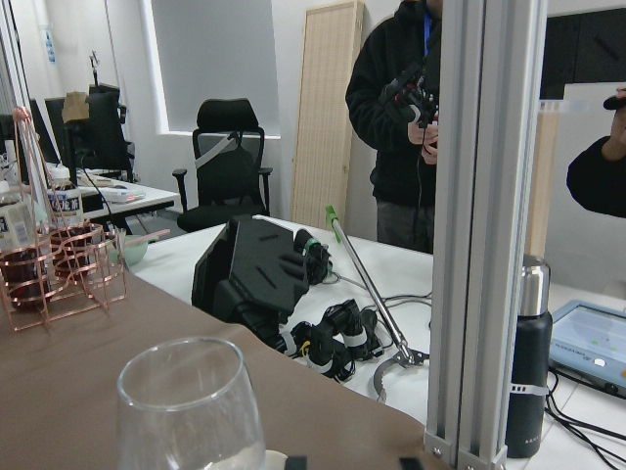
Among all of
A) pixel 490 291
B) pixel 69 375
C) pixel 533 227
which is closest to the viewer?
pixel 490 291

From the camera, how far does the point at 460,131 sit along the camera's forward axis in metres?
0.328

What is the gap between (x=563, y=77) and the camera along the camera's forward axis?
805 millimetres

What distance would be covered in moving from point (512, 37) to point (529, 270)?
28.4 cm

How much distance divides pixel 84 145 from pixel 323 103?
134.4cm

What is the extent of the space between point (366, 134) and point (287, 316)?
0.743 meters

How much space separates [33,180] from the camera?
1.149 meters

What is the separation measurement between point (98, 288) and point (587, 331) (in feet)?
2.883

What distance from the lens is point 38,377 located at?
0.583 meters

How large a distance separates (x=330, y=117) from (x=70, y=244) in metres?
2.049

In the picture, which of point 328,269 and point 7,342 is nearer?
point 7,342

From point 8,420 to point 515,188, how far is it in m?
0.572

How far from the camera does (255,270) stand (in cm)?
80.1

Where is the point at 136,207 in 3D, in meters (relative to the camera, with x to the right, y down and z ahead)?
(-0.788, -0.117, 2.007)

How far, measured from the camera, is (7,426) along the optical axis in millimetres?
495

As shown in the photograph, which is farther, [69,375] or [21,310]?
[21,310]

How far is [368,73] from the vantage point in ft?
4.567

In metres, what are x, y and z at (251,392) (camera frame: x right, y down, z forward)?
(-0.033, 0.085, 0.243)

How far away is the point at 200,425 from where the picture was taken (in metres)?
0.213

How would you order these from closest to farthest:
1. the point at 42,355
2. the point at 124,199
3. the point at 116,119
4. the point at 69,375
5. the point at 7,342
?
the point at 69,375
the point at 42,355
the point at 7,342
the point at 116,119
the point at 124,199

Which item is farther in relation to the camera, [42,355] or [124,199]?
[124,199]

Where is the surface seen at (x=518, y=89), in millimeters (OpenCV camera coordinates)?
(133, -94, 294)

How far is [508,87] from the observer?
29.9 centimetres
